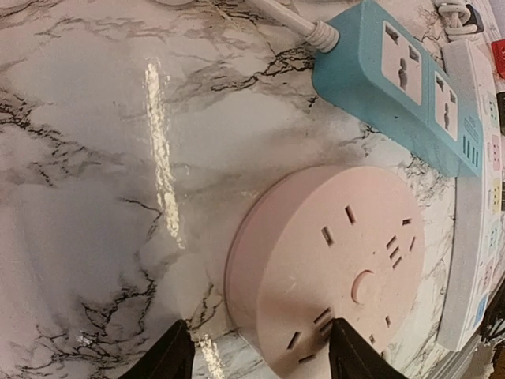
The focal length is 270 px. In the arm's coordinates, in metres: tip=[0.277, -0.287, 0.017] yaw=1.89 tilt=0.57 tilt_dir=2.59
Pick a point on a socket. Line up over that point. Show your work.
Socket: pixel (328, 248)
Spot straight below the gripper: (260, 333)
Gap right in the picture ≈ 0.020 m
Gap up in the picture ≈ 0.035 m
Picture right, in the arm's axes = (cos(yaw), sin(yaw)) = (cos(1.89), sin(1.89)) = (-0.314, 0.949)
Picture up, in the arm's axes = (-sin(yaw), cos(yaw)) = (-0.949, -0.314)
Move = gap right × picture right + gap up × picture up = 0.020 × (-0.314, 0.949) + 0.035 × (-0.949, -0.314) = (-0.039, 0.008) m
Goal = tip + move = (0.277, -0.287) + (-0.039, 0.008) = (0.238, -0.279) m
Distance to move = √((-0.039)² + 0.008²) = 0.040 m
Lined up before moving (within 0.02 m)? 0.040 ≥ 0.02, so no
